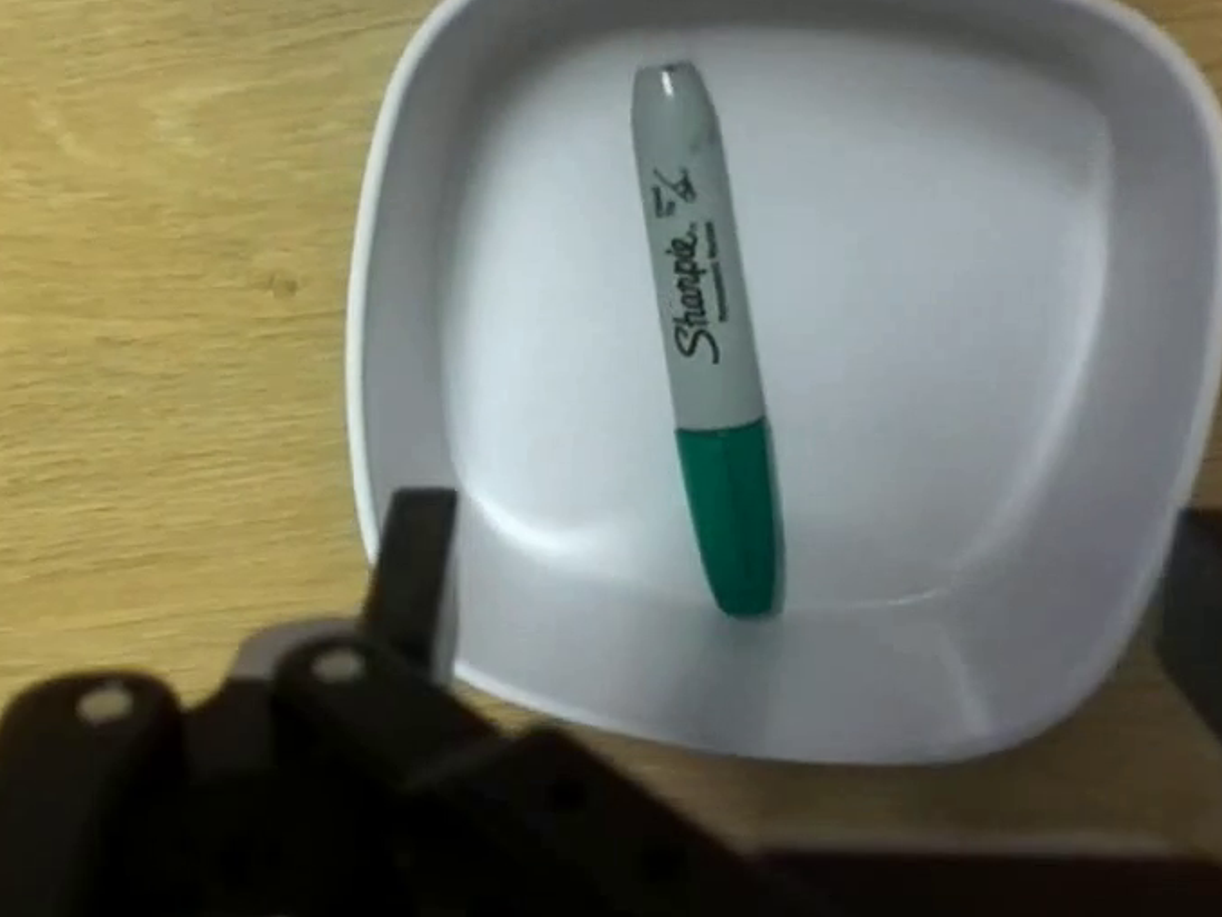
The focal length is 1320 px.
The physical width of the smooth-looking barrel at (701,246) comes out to 0.9 inches.
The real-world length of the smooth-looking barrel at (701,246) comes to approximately 5.7 inches.
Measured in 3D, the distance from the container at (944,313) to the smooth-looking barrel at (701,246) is 2.4 inches.
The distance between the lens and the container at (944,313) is 12.9 inches.
